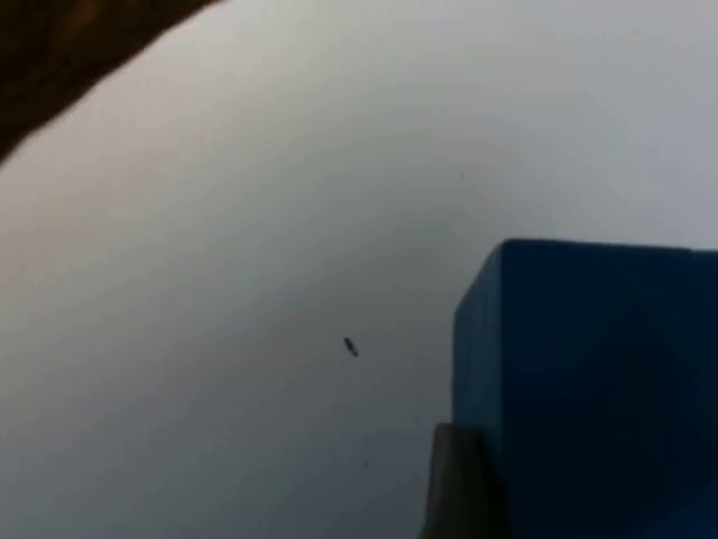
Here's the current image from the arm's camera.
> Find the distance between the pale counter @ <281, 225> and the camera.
225 millimetres
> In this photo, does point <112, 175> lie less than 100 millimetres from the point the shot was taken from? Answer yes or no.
No
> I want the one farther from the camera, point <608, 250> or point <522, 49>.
Point <522, 49>
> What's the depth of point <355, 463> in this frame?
215 millimetres
